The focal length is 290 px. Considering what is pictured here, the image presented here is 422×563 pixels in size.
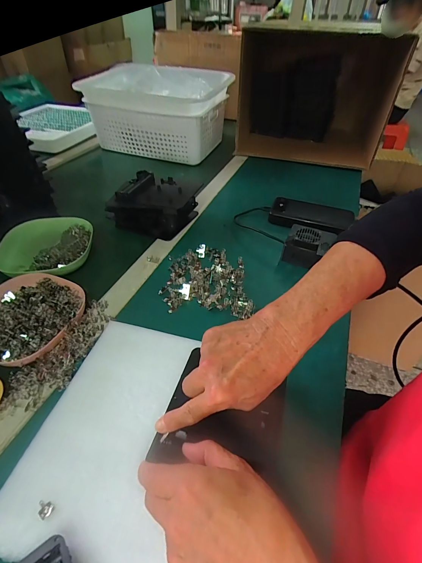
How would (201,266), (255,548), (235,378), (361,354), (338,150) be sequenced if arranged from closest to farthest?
(255,548), (235,378), (201,266), (338,150), (361,354)

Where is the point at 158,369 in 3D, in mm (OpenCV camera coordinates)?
(-59, 100, 325)

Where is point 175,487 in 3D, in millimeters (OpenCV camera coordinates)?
(-25, 145, 203)

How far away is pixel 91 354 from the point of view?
338 millimetres

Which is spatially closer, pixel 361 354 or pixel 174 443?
pixel 174 443

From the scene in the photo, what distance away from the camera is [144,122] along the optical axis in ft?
2.387

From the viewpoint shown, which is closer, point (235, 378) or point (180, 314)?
point (235, 378)

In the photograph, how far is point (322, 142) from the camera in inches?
37.87

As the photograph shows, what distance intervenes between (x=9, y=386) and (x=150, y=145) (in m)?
0.672

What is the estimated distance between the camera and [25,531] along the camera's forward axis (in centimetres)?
22.6

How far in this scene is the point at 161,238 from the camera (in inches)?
21.07

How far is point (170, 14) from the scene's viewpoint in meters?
0.956

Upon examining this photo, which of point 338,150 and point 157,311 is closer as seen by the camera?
point 157,311

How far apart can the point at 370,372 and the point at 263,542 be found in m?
1.141

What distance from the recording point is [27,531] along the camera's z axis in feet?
0.739

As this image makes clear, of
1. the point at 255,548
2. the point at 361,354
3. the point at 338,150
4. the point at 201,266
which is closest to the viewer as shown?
the point at 255,548

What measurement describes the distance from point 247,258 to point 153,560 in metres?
0.382

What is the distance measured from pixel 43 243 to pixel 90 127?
49.3 cm

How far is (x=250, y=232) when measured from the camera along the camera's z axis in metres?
0.529

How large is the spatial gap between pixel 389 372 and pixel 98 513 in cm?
119.6

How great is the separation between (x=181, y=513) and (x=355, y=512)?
168mm

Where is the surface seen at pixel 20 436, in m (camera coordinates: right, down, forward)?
(-0.189, 0.154, 0.285)

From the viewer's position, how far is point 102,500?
24.3 centimetres
